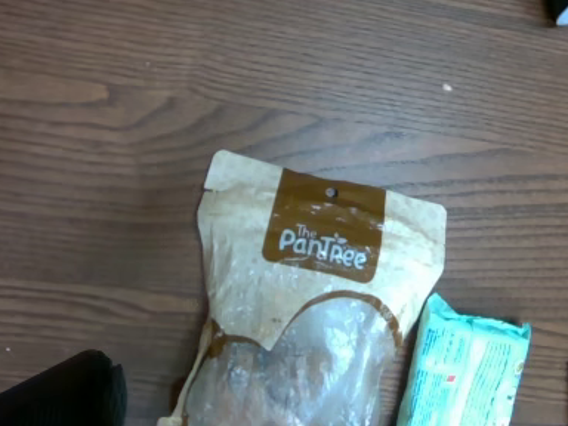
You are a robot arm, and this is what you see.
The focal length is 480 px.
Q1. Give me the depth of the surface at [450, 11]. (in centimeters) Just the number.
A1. 31.6

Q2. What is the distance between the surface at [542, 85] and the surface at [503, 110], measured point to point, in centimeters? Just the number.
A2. 3.5

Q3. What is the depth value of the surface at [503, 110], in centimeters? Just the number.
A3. 31.8

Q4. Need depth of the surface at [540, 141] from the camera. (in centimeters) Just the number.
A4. 31.9

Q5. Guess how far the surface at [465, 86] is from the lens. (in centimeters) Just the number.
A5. 31.7

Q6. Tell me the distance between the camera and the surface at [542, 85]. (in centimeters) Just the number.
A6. 31.9

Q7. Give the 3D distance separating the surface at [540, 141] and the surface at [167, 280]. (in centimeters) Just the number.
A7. 26.9

